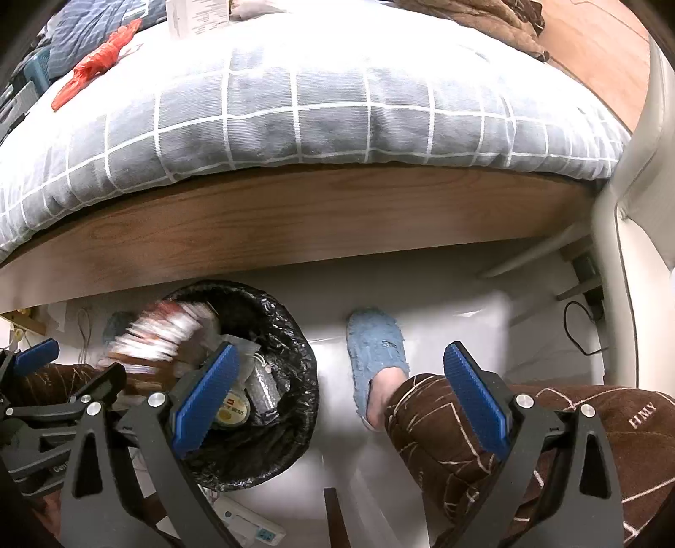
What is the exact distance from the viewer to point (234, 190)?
0.650ft

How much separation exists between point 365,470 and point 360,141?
0.60 m

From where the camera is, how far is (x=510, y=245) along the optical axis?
666 millimetres

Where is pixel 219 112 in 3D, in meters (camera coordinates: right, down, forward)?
(-0.079, -0.103, 0.127)

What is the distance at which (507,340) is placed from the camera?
1.963 feet

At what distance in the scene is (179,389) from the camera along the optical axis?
0.234ft

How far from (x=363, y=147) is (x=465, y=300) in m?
0.58

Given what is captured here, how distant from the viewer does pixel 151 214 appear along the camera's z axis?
0.19m

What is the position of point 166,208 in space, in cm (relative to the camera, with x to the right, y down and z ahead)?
(-16.2, -6.1, 19.2)

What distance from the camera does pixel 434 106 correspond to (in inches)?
5.95

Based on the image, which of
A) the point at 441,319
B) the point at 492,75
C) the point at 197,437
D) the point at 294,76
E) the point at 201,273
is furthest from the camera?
the point at 441,319

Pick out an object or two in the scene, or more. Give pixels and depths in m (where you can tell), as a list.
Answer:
- bin [295, 362]: 0.293 m
- white box [198, 17]
- round lid [232, 411]: 0.379 m
- red plastic bag [96, 61]

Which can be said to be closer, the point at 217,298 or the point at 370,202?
the point at 370,202

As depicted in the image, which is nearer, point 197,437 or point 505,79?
point 197,437

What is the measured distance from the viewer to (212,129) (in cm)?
13.1

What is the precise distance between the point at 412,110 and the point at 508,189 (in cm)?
19.3

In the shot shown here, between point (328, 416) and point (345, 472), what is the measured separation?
14.2 cm

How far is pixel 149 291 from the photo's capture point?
1.782 ft
